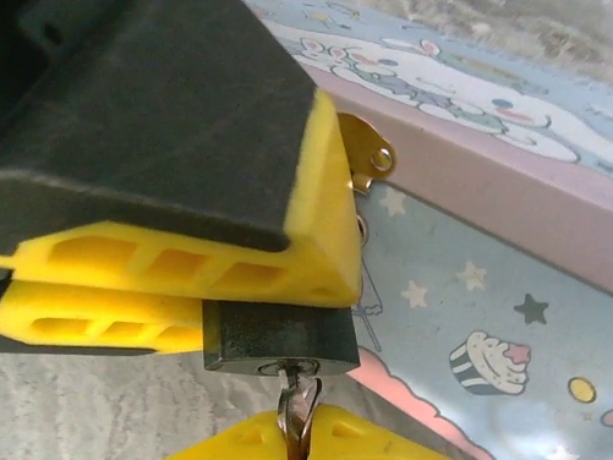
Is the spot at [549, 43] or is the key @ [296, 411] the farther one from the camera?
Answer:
The spot at [549, 43].
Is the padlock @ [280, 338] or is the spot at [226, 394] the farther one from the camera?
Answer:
The spot at [226, 394].
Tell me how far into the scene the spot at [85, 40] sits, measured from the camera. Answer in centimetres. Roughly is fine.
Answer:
6 centimetres.
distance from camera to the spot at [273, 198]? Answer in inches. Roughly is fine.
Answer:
3 inches.
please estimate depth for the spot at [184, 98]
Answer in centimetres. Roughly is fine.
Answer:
7 centimetres.
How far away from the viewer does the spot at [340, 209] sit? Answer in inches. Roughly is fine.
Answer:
3 inches.
